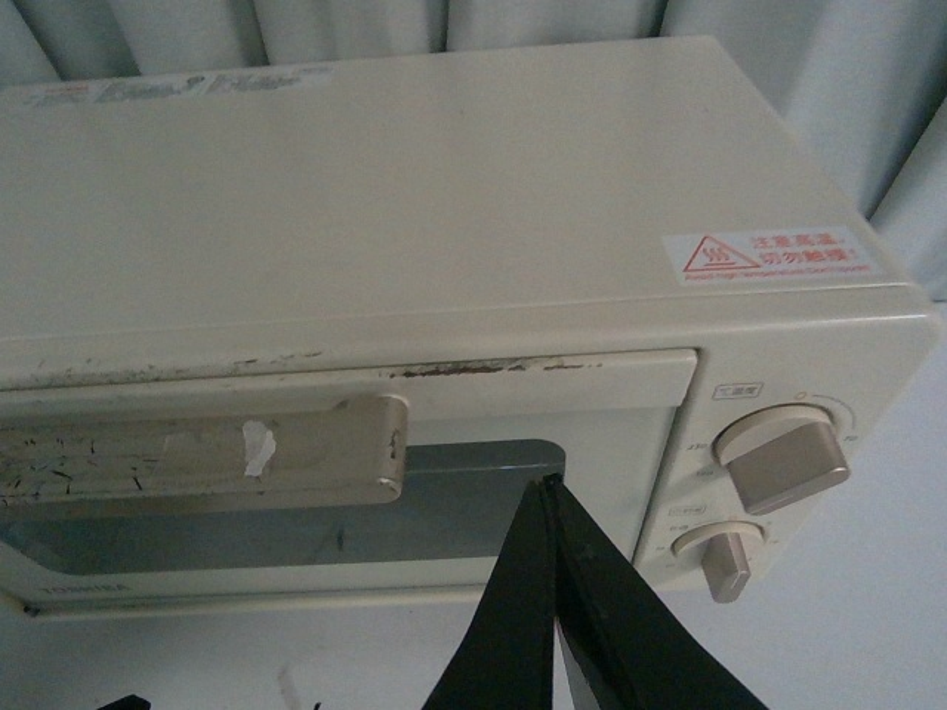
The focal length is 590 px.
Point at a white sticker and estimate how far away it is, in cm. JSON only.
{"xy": [770, 256], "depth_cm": 16.2}
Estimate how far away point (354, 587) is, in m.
0.27
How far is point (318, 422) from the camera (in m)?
0.15
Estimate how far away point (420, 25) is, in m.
0.27
